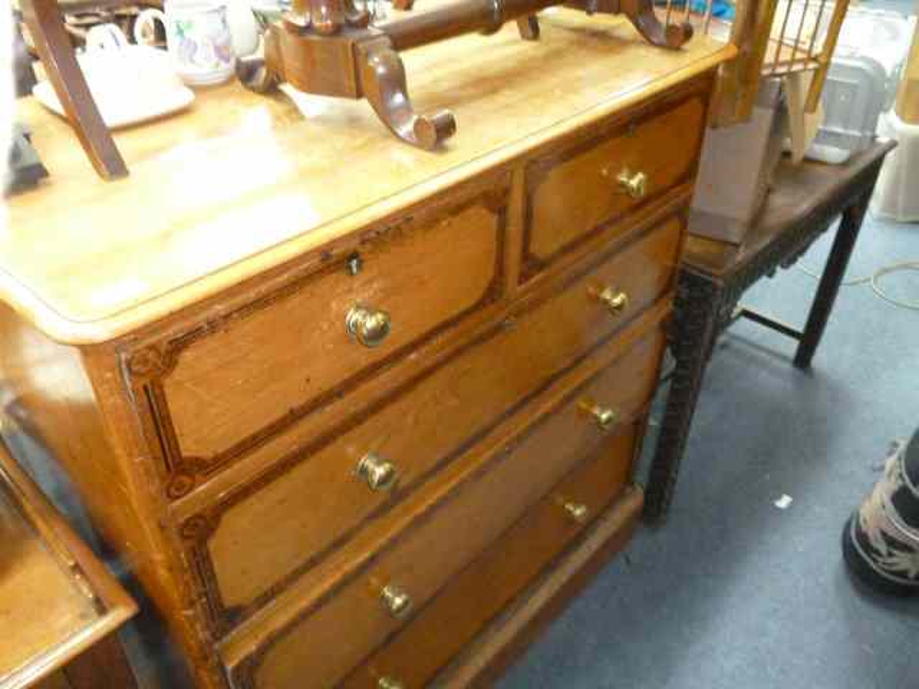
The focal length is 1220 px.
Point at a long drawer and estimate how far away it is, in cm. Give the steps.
Position in the image: (415, 434)
Endpoints: (204, 580), (678, 244)
Apparent span = √((678 - 204)² + (580 - 244)²) = 581 px
Real span ≈ 83.9 cm
Distance = focal length · real span / apparent span = 1220 · 83.9 / 581 = 176.2 cm
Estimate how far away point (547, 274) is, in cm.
186.7
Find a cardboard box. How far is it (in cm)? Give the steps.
Position in the image: (740, 167)
Endpoints: (711, 237), (777, 79)
Apparent span = √((777 - 711)² + (237 - 79)²) = 171 px
Real span ≈ 31.9 cm
Distance = focal length · real span / apparent span = 1220 · 31.9 / 171 = 227.6 cm
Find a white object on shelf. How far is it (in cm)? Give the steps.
Position in the image: (127, 85)
Endpoints: (32, 89), (188, 88)
Apparent span = √((188 - 32)² + (89 - 88)²) = 156 px
Real span ≈ 22.0 cm
Distance = focal length · real span / apparent span = 1220 · 22.0 / 156 = 172.1 cm
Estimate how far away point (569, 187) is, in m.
1.813
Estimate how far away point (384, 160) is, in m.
1.643
